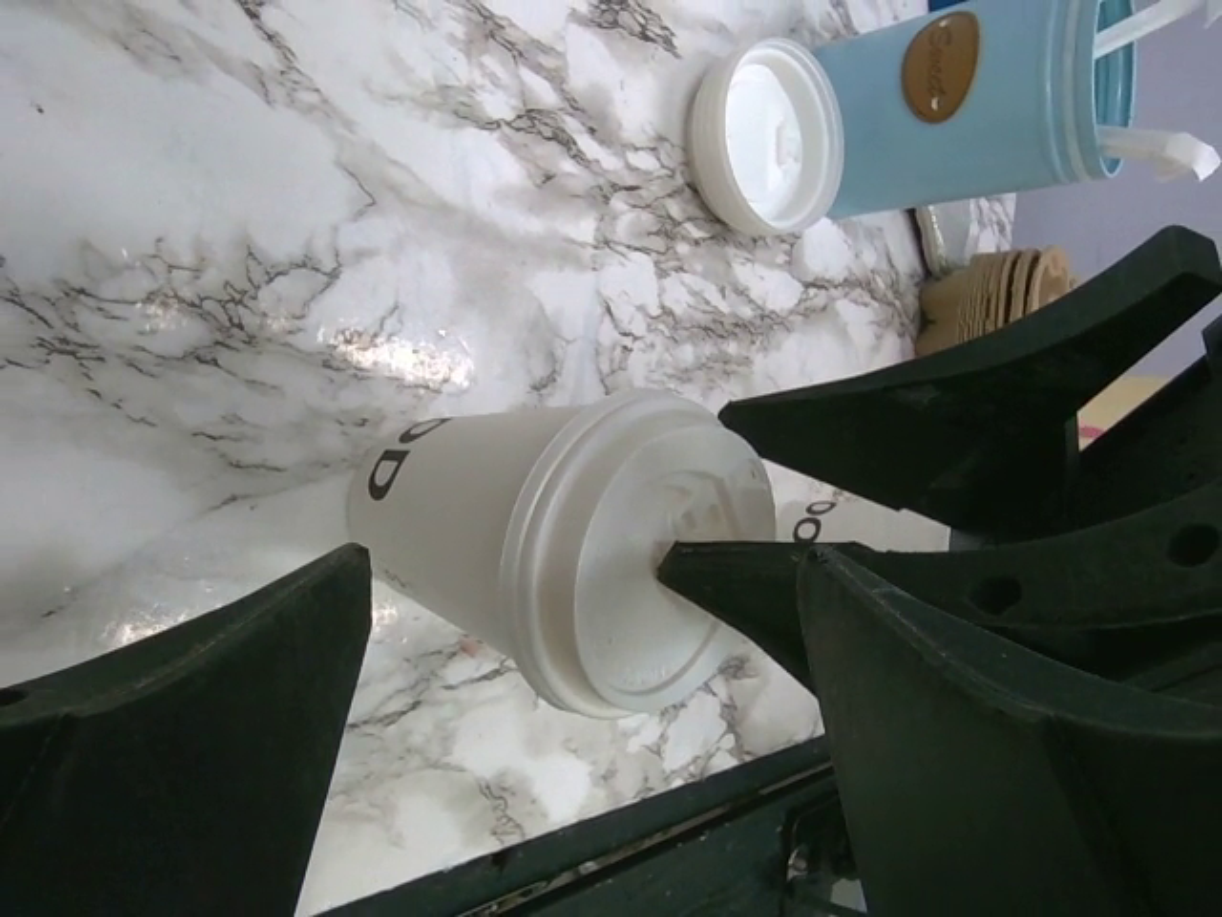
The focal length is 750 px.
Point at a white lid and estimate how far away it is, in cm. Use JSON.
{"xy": [766, 132], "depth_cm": 38.6}
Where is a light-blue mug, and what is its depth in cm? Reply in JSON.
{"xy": [982, 96], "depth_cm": 37.7}
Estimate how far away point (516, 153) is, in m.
0.299
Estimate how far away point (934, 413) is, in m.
0.199
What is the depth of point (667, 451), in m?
0.182
